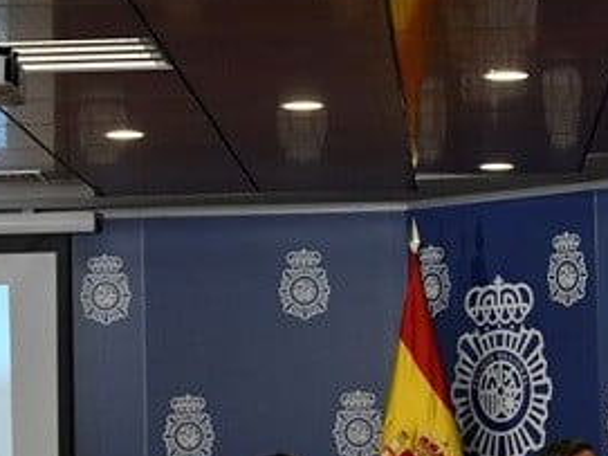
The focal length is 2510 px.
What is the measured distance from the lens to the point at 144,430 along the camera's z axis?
1117 cm

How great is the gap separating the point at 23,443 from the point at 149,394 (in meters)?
0.61

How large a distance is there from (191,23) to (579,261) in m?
3.82

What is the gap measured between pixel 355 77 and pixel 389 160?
1959 mm

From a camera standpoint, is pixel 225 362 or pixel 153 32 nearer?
pixel 153 32

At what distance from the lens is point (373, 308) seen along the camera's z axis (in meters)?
11.1

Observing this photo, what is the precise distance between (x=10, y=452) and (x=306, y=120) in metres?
3.17

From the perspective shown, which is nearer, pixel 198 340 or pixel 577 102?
pixel 577 102

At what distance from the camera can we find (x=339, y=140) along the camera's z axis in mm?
9178

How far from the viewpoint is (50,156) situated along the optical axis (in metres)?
9.64

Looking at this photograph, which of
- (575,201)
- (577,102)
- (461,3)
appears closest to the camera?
(461,3)

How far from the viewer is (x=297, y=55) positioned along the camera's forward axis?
291 inches

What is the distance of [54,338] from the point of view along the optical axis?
1122 cm

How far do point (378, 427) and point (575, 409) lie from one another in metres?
1.04

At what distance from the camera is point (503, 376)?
1060cm

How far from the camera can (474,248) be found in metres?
10.8

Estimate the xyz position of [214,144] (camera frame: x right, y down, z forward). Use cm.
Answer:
(-33, -31, 933)

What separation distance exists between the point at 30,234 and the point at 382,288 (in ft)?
5.27

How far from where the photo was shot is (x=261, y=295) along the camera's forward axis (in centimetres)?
1117

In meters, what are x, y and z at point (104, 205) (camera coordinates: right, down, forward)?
(-0.89, -0.10, 11.18)

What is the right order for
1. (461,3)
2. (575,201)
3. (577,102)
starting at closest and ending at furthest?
(461,3) < (577,102) < (575,201)

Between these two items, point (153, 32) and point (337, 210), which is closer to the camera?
point (153, 32)

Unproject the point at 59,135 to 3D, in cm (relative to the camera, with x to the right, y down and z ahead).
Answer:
(-89, -33, 910)
